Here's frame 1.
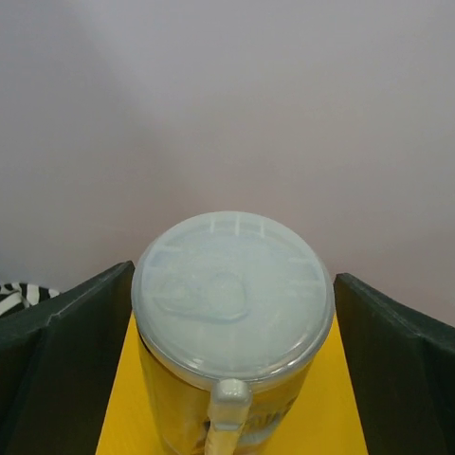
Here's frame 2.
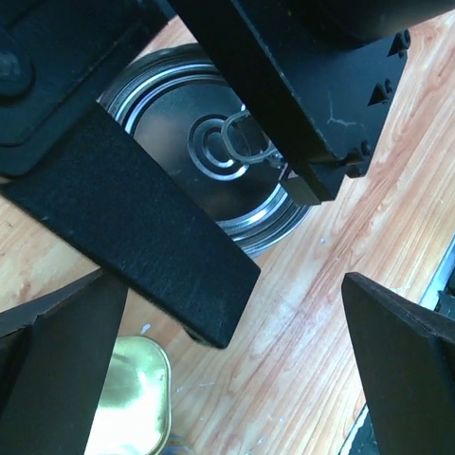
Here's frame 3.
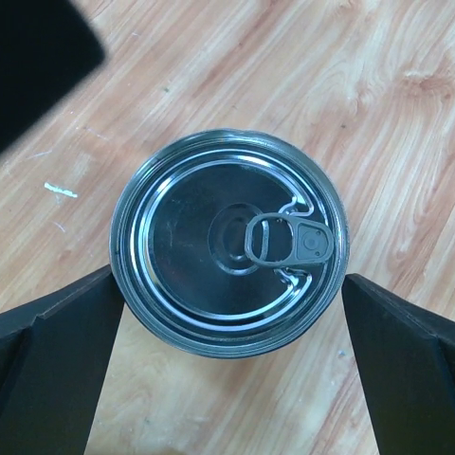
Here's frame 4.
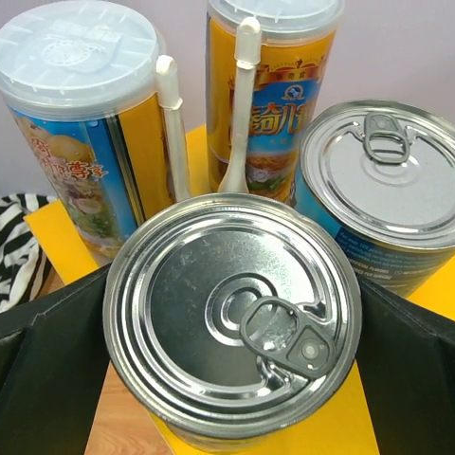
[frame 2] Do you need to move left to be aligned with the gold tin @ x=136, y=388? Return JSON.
{"answer": true}
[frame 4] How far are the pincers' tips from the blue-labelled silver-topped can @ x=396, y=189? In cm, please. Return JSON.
{"answer_cm": 7.8}
